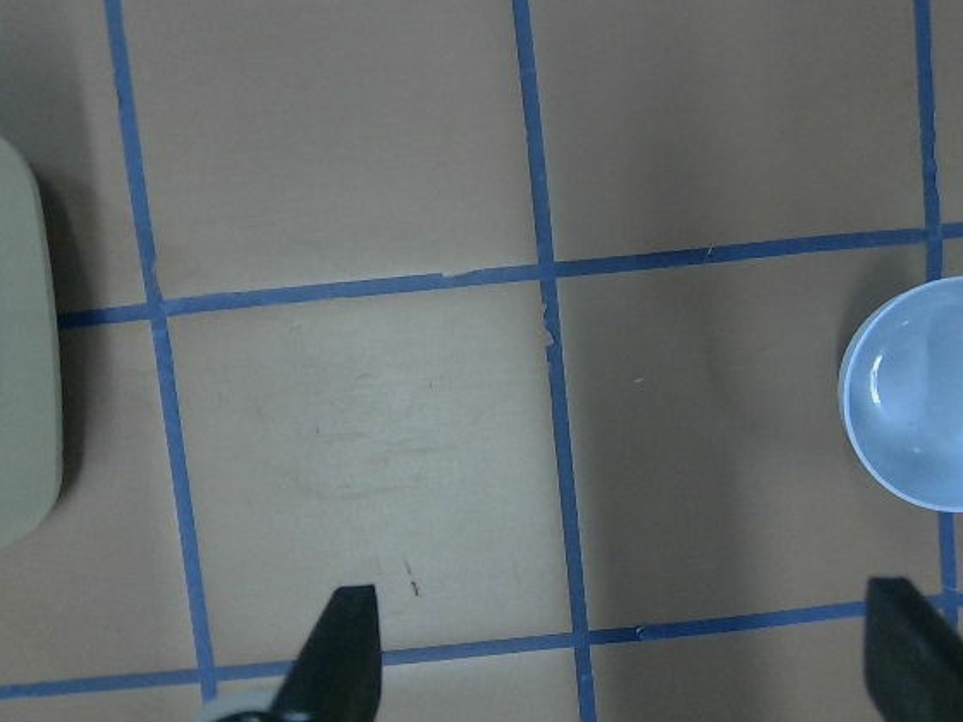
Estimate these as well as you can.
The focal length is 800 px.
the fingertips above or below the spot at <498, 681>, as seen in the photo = Above.
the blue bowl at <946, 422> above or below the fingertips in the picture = Above.
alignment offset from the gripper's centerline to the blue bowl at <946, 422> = Right 9.1 inches, then down 2.0 inches.
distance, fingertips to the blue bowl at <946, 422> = 16.2 inches.
